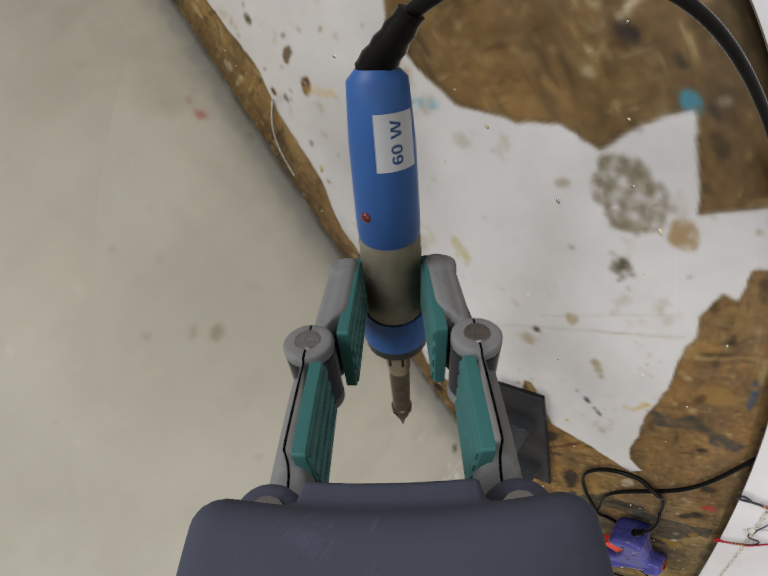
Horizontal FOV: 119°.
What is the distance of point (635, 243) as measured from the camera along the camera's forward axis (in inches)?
6.05

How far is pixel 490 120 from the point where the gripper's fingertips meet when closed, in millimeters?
107

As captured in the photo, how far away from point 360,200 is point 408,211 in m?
0.016

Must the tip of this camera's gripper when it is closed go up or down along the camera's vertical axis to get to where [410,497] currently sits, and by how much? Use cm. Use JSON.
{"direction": "down", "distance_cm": 2.9}

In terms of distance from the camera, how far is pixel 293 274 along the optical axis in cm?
32.7

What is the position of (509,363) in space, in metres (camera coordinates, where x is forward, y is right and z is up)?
(0.293, 0.105, -0.063)

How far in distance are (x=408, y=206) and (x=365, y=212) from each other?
0.014 metres

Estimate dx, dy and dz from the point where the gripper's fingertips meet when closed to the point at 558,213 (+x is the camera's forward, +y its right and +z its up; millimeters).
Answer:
(40, 88, 45)

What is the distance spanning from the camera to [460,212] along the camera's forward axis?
0.223m

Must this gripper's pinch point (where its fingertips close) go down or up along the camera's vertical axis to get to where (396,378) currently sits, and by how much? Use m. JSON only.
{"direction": "down", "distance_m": 0.043}

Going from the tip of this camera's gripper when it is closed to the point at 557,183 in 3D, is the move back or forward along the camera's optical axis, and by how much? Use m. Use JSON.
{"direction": "forward", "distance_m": 0.029}

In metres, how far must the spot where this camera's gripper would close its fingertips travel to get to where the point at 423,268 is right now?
0.017

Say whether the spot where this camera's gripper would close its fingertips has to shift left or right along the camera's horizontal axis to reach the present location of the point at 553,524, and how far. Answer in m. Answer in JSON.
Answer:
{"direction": "right", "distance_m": 0.022}

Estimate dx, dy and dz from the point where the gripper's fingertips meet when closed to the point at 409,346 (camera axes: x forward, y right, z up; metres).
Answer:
(0.024, 0.008, -0.020)

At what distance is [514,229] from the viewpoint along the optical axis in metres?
0.203

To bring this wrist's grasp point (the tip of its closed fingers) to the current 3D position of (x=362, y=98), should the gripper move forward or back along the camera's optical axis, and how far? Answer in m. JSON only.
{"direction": "back", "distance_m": 0.046}

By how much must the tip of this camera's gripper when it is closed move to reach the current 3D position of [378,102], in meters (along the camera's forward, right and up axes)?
(-0.046, -0.005, 0.056)

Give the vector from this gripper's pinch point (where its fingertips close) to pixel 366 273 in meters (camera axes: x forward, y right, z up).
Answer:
(0.003, -0.010, 0.012)

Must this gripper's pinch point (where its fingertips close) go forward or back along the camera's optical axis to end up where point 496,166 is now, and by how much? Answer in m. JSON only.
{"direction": "forward", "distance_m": 0.047}

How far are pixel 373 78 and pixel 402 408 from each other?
191 millimetres
